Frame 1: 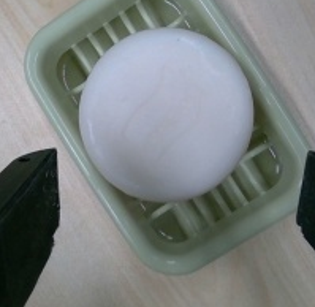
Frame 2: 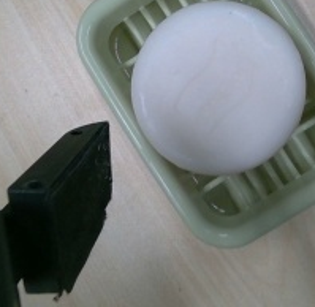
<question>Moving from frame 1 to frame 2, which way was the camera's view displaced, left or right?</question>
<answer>left</answer>
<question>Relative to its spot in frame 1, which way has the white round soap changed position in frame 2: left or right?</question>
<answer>right</answer>
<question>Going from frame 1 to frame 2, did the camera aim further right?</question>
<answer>no</answer>
